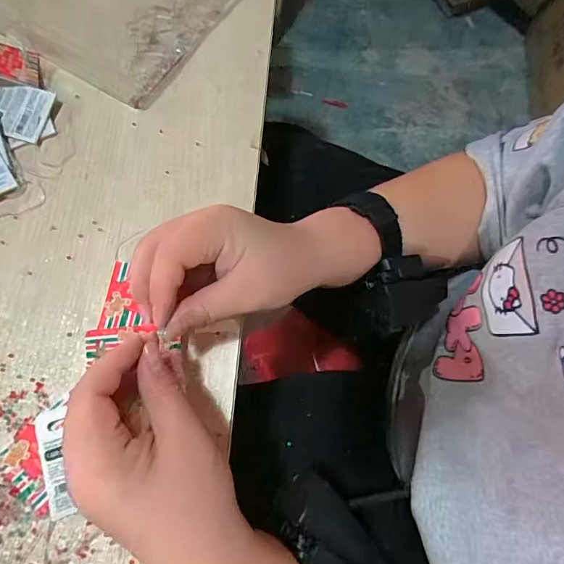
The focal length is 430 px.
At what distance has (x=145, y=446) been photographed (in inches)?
8.00

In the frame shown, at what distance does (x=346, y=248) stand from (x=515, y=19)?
141.9 cm

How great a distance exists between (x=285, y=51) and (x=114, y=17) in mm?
922

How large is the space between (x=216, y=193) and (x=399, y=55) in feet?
3.77

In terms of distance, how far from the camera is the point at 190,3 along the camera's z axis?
1.218 ft

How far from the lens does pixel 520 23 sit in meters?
1.29

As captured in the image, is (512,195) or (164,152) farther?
(164,152)

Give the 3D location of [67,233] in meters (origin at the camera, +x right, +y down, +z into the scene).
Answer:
(-0.156, -0.036, 0.306)

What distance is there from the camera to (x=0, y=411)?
268 mm

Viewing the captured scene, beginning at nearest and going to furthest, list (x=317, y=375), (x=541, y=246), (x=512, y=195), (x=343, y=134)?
1. (x=541, y=246)
2. (x=512, y=195)
3. (x=317, y=375)
4. (x=343, y=134)

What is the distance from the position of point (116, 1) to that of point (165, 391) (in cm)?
34.3

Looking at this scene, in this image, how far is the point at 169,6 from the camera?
0.37 meters

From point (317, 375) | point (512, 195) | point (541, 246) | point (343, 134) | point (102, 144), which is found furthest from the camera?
point (343, 134)

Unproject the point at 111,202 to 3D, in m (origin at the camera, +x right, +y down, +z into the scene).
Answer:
(-0.128, -0.060, 0.315)

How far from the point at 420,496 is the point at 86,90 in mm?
384

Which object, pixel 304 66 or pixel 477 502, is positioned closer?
pixel 477 502

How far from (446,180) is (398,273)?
99 millimetres

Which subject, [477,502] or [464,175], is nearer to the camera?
[477,502]

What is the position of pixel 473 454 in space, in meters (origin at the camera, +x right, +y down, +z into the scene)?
(0.107, 0.096, 0.256)

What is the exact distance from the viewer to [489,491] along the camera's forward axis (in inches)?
9.55

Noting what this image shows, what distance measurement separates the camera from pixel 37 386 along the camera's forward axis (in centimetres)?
27.4

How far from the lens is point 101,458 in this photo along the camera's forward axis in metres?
0.19

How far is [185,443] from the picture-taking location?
0.691 feet
